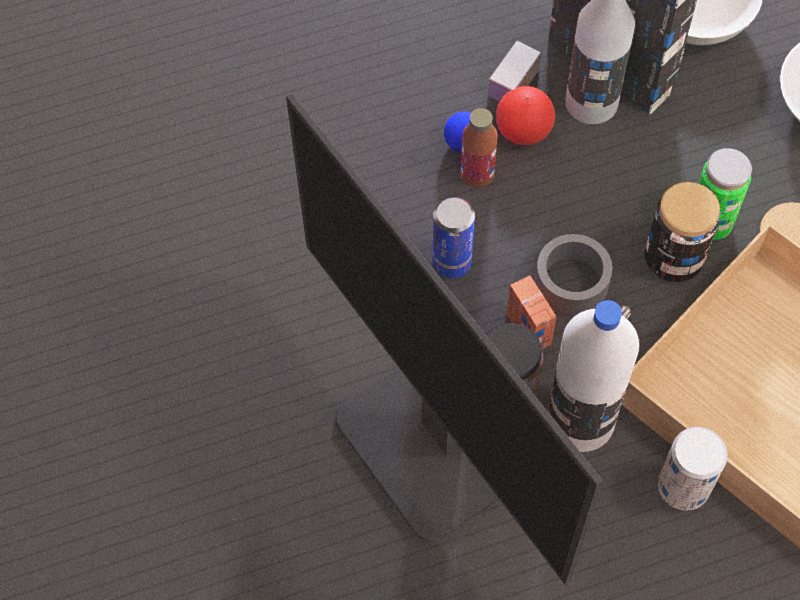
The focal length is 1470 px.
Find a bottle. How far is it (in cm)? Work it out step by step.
Location: (593, 374)
Opposite edges: (557, 366), (627, 384)
Size in pixels = √((627 − 557)² + (384 − 366)²) = 72 px
Real size ≈ 8.3 cm
Depth = focal length × real size ÷ size in pixels = 1470 × 8.3 ÷ 72 = 169.5 cm
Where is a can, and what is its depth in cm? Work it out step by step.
Location: (692, 468)
Opposite edges: (667, 456), (716, 481)
Size in pixels = √((716 − 667)² + (481 − 456)²) = 55 px
Real size ≈ 6.4 cm
Depth = focal length × real size ÷ size in pixels = 1470 × 6.4 ÷ 55 = 171.1 cm
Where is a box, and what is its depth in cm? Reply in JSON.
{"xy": [531, 310], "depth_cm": 188.1}
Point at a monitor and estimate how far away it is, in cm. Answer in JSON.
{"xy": [441, 374], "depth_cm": 163.9}
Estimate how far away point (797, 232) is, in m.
2.023
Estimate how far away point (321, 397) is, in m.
1.923
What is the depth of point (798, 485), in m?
1.858
